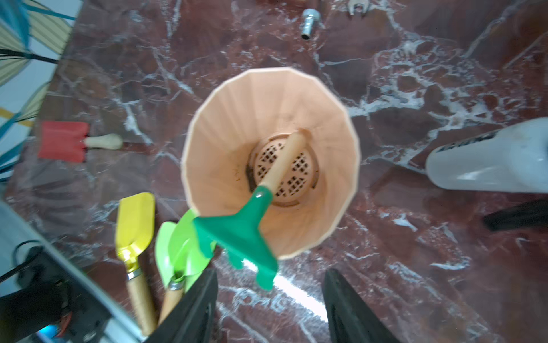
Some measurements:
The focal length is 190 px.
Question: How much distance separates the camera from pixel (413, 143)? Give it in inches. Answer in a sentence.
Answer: From where the picture was taken, pixel (413, 143) is about 9.2 inches away.

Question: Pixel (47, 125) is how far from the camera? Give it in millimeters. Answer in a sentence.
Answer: From the lens, pixel (47, 125) is about 353 millimeters away.

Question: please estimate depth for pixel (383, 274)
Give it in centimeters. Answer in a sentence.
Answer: Pixel (383, 274) is at a depth of 23.1 centimeters.

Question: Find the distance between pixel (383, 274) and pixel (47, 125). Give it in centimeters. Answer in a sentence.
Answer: A string stretched from pixel (383, 274) to pixel (47, 125) would measure 59.0 centimeters.

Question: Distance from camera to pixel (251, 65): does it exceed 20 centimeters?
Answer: yes

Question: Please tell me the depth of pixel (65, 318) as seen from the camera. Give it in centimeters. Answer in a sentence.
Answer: The camera sees pixel (65, 318) at a depth of 31.0 centimeters.

